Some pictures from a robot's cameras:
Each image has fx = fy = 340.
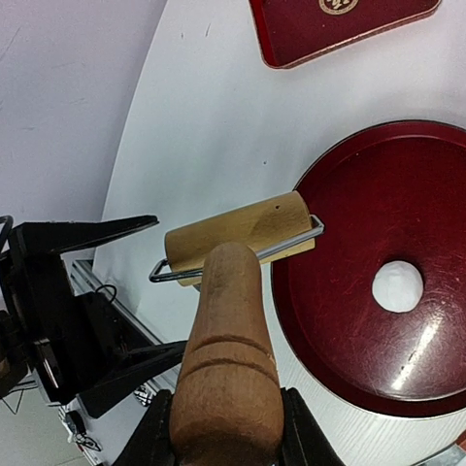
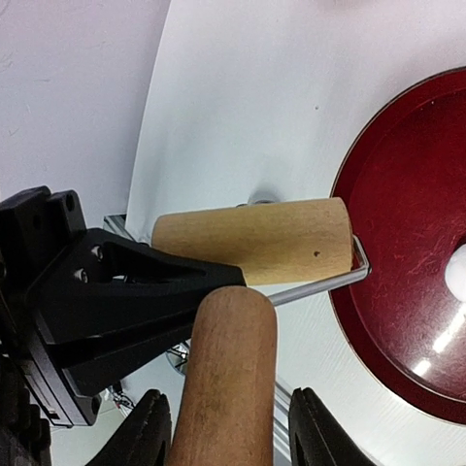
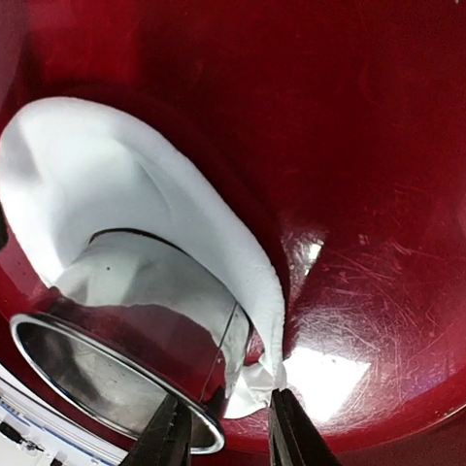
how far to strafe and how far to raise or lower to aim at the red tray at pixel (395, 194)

right by 3.4 cm; up by 6.5 cm

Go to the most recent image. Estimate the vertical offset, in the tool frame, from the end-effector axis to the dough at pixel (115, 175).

up by 6.5 cm

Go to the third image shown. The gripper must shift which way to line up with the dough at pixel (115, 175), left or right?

left

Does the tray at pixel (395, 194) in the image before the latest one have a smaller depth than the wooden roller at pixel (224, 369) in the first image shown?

no

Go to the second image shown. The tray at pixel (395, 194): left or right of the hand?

right

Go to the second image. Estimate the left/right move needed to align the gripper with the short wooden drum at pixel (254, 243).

right by 0.8 cm

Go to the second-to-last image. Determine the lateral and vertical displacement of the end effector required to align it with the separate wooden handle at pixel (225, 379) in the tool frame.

left by 0.4 cm; up by 1.5 cm

